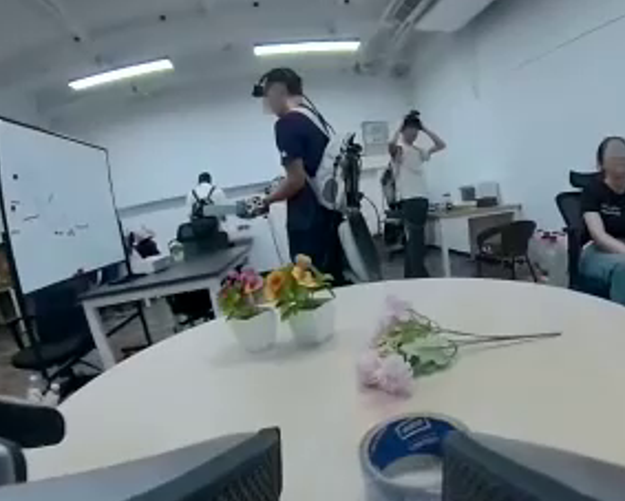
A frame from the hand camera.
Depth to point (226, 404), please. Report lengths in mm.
about 437 mm

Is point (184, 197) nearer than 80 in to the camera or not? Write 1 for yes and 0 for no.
0

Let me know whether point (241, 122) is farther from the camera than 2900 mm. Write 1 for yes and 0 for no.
1

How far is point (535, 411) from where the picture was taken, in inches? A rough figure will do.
about 11 in

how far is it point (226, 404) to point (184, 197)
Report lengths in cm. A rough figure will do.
about 481 cm

